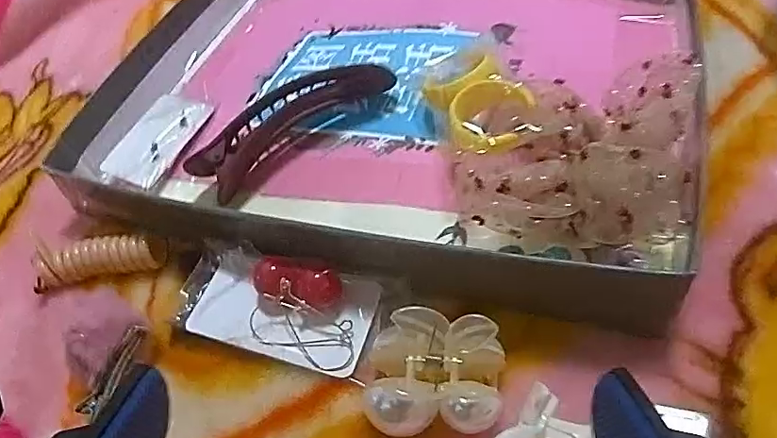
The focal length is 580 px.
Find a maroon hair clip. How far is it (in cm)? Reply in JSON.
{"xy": [272, 116], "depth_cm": 26.8}
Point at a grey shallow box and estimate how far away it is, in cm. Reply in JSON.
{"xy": [634, 299], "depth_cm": 17.2}
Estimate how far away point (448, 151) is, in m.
0.239
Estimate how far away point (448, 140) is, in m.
0.241
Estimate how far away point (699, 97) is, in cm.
19.3
